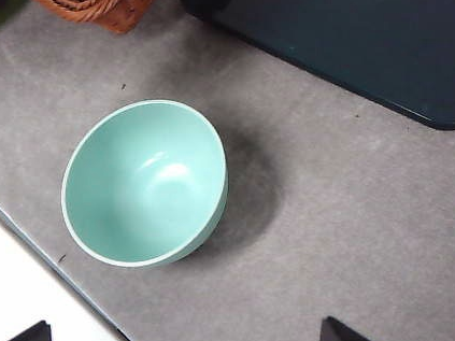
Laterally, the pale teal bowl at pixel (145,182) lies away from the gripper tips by 3.2 centimetres left.
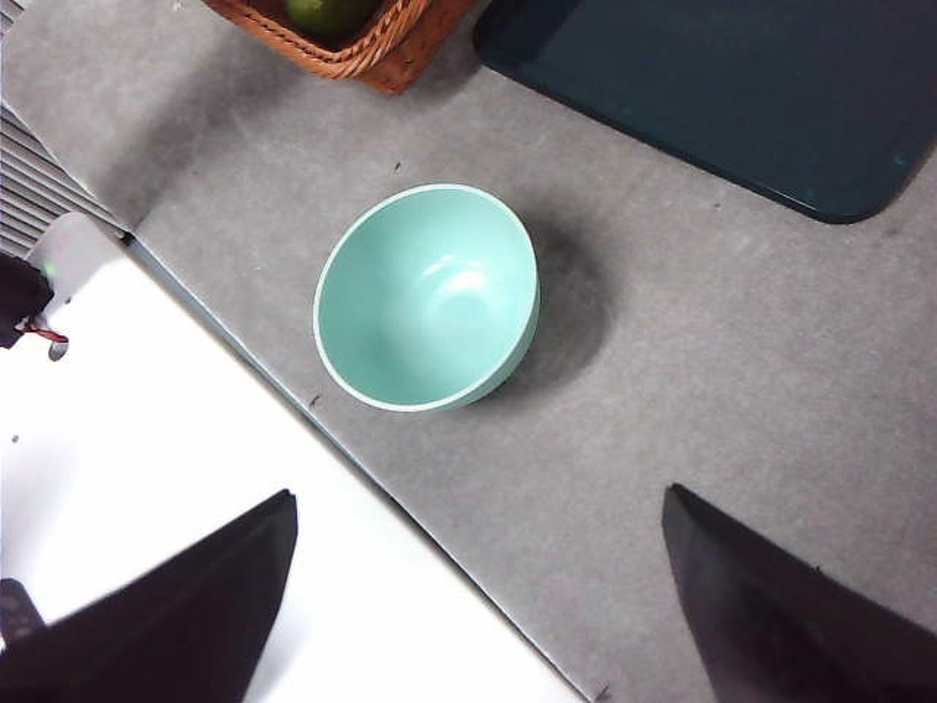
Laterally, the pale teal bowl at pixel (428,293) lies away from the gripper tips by 3.1 centimetres left.
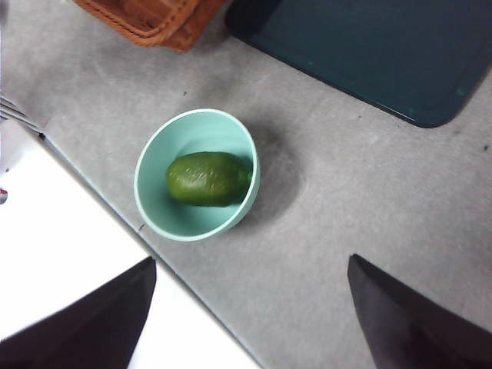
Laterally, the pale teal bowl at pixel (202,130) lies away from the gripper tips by 4.9 centimetres left.
